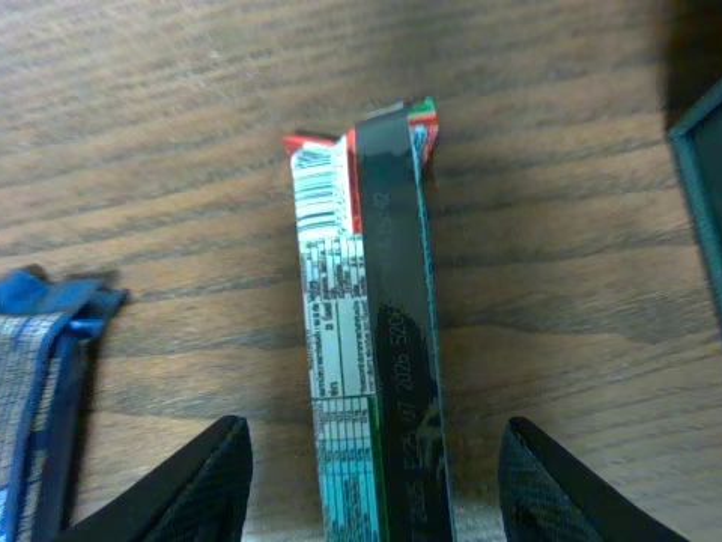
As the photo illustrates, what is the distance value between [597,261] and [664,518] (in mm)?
61

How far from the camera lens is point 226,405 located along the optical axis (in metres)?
0.126

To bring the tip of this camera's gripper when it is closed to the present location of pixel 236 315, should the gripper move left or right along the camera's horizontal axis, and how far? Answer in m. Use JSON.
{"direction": "left", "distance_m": 0.033}

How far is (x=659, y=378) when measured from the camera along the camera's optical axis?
11.3 centimetres

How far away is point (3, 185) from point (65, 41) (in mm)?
48

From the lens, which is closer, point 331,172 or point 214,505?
point 214,505

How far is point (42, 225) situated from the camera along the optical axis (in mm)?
141

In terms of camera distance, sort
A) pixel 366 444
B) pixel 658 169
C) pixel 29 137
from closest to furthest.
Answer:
pixel 366 444 → pixel 658 169 → pixel 29 137

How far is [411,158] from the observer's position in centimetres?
11.0

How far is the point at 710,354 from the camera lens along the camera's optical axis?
0.113m

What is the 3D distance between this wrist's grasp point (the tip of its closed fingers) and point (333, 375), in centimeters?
1.6

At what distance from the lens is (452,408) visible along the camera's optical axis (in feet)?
0.388

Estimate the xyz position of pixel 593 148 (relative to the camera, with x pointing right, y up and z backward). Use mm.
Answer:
(60, 31, -123)

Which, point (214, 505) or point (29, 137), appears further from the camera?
point (29, 137)

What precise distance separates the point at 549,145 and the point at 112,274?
0.122 meters

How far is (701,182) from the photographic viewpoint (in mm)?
116

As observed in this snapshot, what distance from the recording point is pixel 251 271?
0.427 feet

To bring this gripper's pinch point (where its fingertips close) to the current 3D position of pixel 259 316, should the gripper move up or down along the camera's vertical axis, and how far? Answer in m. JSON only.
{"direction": "up", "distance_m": 0.022}

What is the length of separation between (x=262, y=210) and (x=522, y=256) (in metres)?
0.069

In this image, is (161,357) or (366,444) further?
(161,357)

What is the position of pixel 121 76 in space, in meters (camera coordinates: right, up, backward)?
(-0.071, 0.058, -0.145)

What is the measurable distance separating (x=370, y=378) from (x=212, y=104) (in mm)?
91

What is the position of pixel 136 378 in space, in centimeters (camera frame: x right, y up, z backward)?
(-5.9, -2.9, -13.0)

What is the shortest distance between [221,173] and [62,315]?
0.053 m

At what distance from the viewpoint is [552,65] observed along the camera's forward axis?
128 mm

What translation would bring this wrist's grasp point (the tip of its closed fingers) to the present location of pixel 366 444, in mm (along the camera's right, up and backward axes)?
(0, -2, -4)

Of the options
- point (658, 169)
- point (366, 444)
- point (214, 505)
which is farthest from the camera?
point (658, 169)
